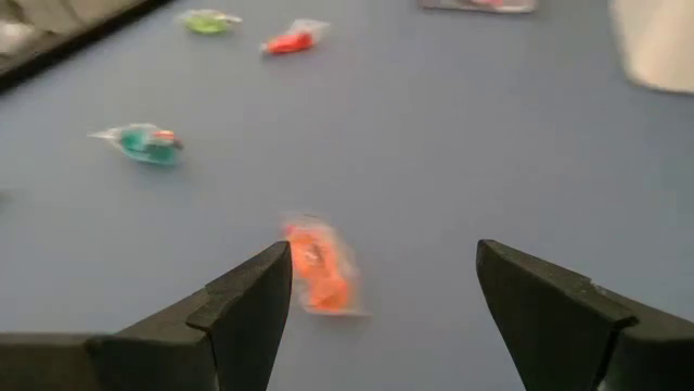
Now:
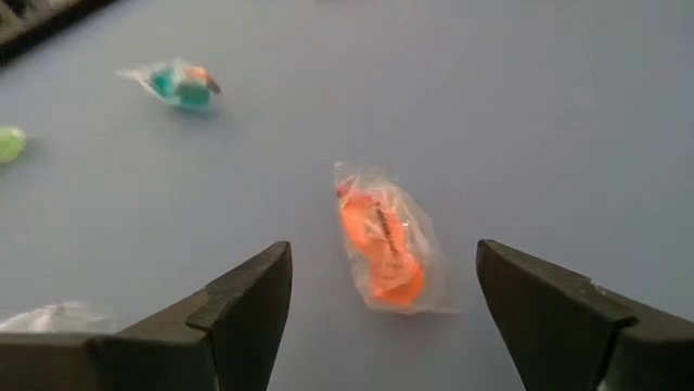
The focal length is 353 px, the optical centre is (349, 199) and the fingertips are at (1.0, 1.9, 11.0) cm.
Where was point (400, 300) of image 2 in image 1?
[331, 307]
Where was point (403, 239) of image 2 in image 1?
[333, 265]
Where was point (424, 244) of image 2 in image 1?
[348, 269]
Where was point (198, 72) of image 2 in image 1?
[166, 134]
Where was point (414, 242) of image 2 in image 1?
[341, 267]
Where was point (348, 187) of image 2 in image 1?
[292, 227]
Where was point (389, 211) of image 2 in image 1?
[323, 244]
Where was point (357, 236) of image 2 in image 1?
[299, 263]
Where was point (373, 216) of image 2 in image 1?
[311, 249]
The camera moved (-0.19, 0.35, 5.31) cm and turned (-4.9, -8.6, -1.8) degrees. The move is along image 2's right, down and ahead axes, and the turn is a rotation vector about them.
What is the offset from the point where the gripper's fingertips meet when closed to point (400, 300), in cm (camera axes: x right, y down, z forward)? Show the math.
Same point in image 1: (331, 307)
Lens distortion: small
With the camera's turn undone = (331, 307) rotated by (4.9, 8.6, 1.8) degrees = (381, 275)
Parallax in y = 275 - 300 = -25 px
Pixels from centre = 275 - 199 = 76 px
Depth = (focal length * move down - pixels from centre * move ahead) / parallax = (353 * 0.35 - 76 * 5.31) / (-25) = (123.55 - 403.56) / (-25) = -280.01 / (-25) = 11.2 cm
Right of the camera = (x - centre x) * depth / focal length = (400 - 349) * 11.2 / 353 = 1.6 cm
Down from the camera = (y - centre y) * depth / focal length = (300 - 199) * 11.2 / 353 = 3.2 cm
From the fingertips = (right, down, depth) - fingertips = (1.6, 3.2, 11.2) - (1.0, 1.9, 11.0) = (0.6, 1.3, 0.2) cm
Would the fingertips close on that exact spot? maybe
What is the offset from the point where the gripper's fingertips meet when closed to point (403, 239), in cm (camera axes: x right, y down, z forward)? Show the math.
Same point in image 1: (333, 265)
Lens distortion: small
With the camera's turn undone = (333, 265) rotated by (4.9, 8.6, 1.8) degrees = (384, 235)
Parallax in x = 384 - 403 = -19 px
Pixels from centre = 384 - 349 = 35 px
Depth = (focal length * move right - pixels from centre * move ahead) / parallax = (353 * (-0.19) - 35 * 5.31) / (-19) = (-67.07 - 185.85) / (-19) = -252.92 / (-19) = 13.3 cm
Right of the camera = (x - centre x) * depth / focal length = (403 - 349) * 13.3 / 353 = 2.0 cm
Down from the camera = (y - centre y) * depth / focal length = (239 - 199) * 13.3 / 353 = 1.5 cm
From the fingertips = (right, down, depth) - fingertips = (2.0, 1.5, 13.3) - (1.0, 1.9, 11.0) = (1.0, -0.4, 2.3) cm
Would the fingertips close on that exact spot? no
